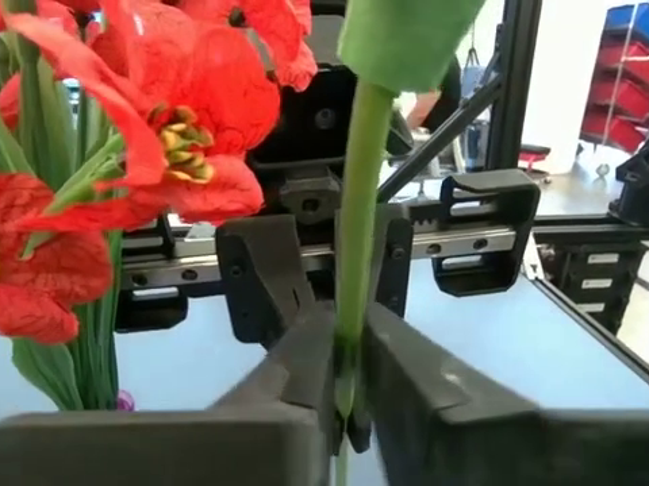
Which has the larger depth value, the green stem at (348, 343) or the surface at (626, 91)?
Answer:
the surface at (626, 91)
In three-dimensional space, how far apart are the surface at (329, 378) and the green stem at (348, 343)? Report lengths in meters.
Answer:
0.024 meters
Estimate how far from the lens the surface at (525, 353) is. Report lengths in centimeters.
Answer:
41.5 centimeters
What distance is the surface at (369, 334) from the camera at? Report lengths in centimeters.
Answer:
9.1 centimeters
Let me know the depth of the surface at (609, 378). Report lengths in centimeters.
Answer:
38.0 centimeters
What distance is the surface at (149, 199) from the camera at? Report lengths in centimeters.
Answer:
9.9 centimeters
